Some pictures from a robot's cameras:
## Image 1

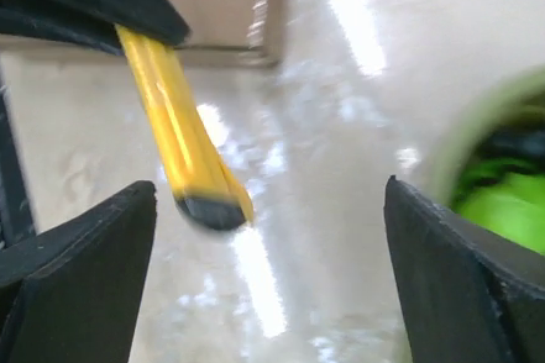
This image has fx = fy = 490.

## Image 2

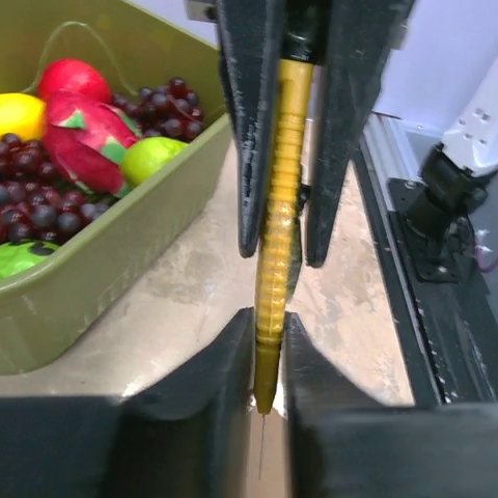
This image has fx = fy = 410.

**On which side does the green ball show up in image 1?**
Right

